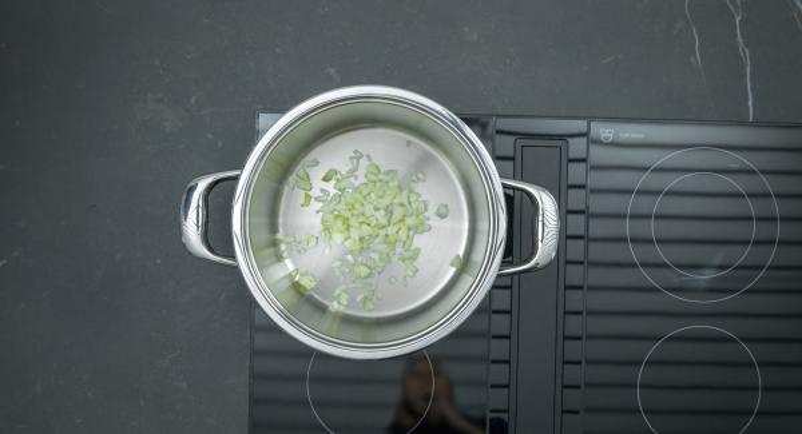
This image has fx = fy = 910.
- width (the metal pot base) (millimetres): 217
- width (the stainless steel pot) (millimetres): 415
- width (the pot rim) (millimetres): 279
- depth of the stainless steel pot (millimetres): 1036
